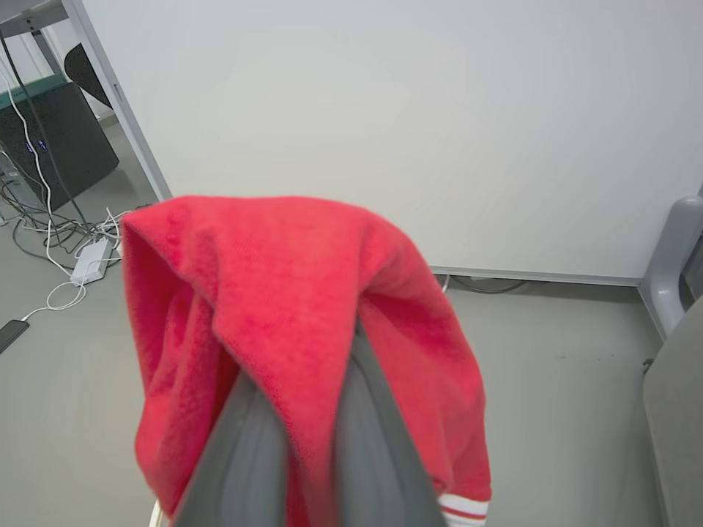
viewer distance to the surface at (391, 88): 54.3 cm
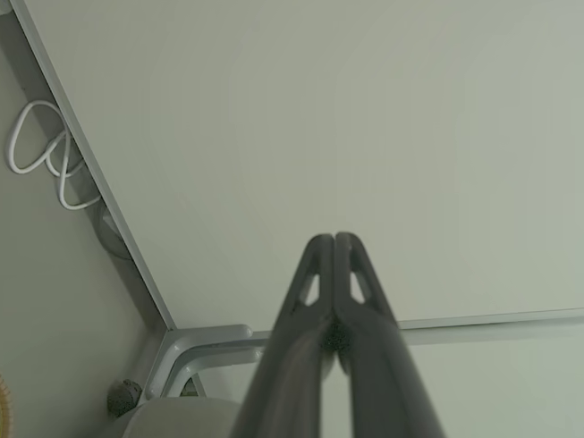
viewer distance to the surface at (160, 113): 70.8 cm
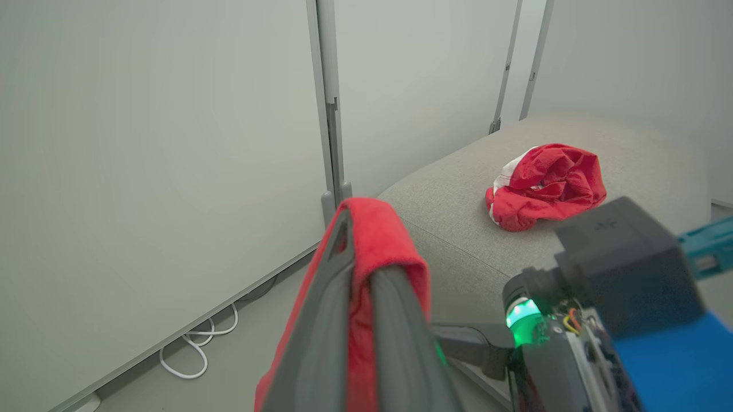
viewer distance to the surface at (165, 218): 53.6 cm
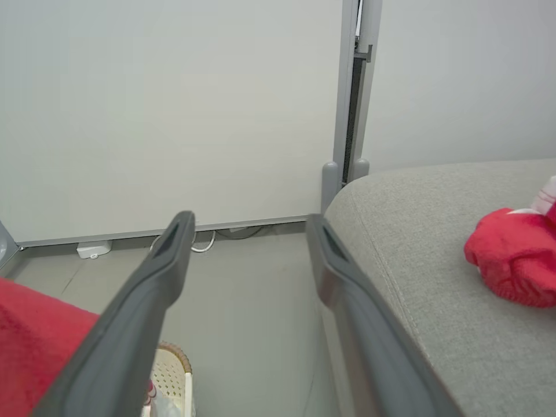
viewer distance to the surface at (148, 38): 52.7 cm
